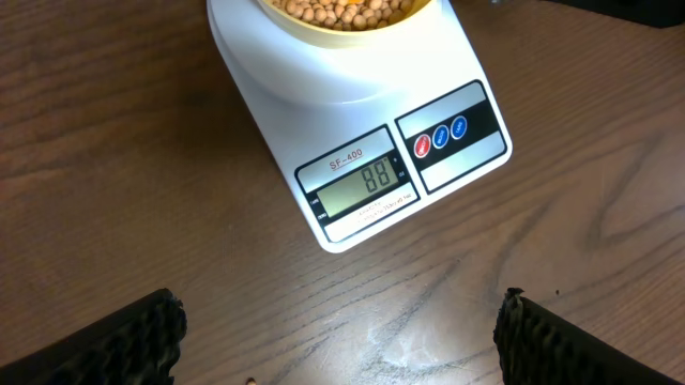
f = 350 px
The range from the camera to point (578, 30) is 0.271 meters.
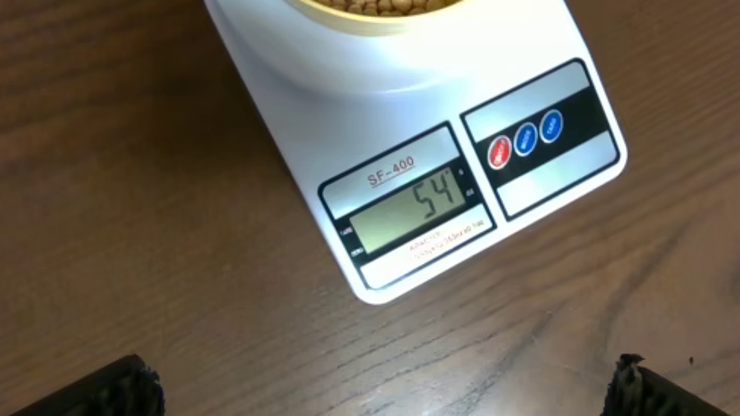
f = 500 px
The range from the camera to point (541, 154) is 0.232 meters.
